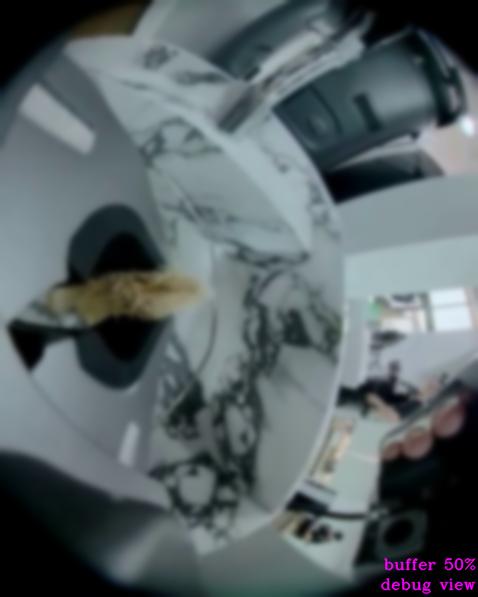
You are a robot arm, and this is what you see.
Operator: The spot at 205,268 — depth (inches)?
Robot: 8.4
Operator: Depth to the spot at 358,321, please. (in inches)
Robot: 15.4
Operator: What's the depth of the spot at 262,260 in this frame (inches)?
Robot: 8.9
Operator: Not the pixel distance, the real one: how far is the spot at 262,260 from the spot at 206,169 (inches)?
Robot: 5.9
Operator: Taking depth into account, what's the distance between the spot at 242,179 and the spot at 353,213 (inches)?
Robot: 15.1
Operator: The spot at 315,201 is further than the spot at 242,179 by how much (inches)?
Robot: 2.3
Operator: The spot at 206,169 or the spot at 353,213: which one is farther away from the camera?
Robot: spot at 353,213
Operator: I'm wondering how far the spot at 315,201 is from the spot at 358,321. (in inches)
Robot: 16.7
